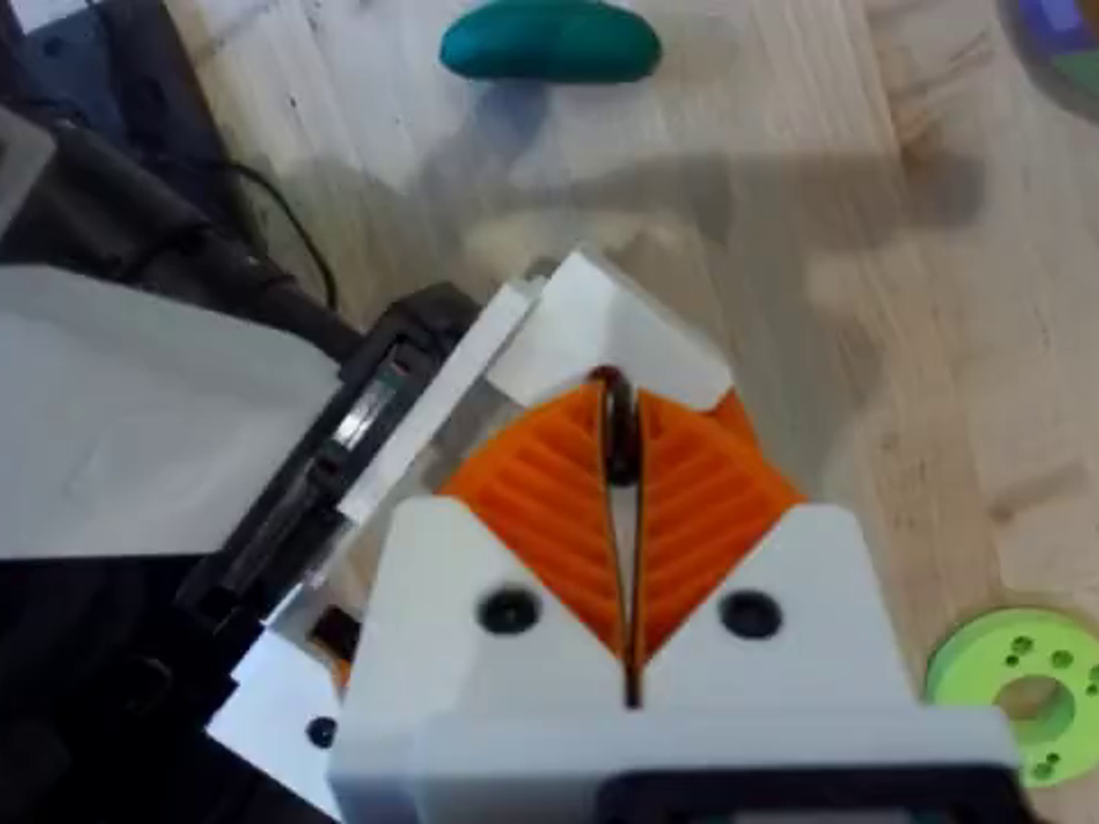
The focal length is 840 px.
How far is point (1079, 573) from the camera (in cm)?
39.6
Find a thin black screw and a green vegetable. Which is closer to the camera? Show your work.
Thin black screw: pixel (614, 424), depth ≈ 18.8 cm
Green vegetable: pixel (548, 40), depth ≈ 33.8 cm
Depths: 18.8 < 33.8
Closer to the camera: thin black screw
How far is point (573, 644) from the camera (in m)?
0.130
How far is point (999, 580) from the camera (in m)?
0.401
